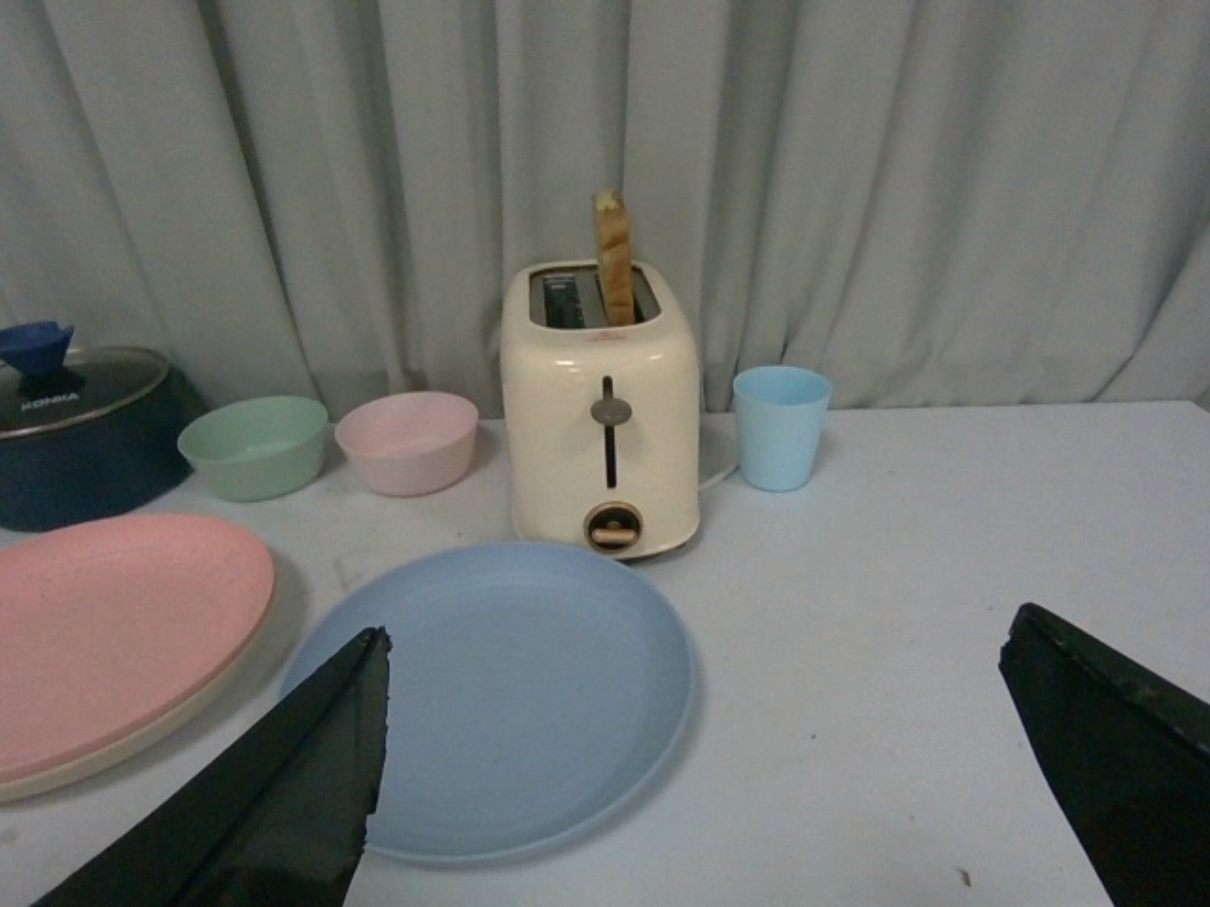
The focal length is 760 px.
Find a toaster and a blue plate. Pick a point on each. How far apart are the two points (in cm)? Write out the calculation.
Toaster: at (602, 397), depth ≈ 46.1 cm
Blue plate: at (543, 662), depth ≈ 44.8 cm
Difference in the image plane ≈ 16.2 cm
Depth difference = 46.1 - 44.8 = 1.3 cm
Straight-line distance = √(difference in the image plane² + depth difference²) = √(16.2² + 1.3²) = 16.3 cm
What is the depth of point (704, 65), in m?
0.538
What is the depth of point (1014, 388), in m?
0.724
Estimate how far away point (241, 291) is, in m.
0.639
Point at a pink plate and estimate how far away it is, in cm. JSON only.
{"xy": [133, 613], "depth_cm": 49.2}
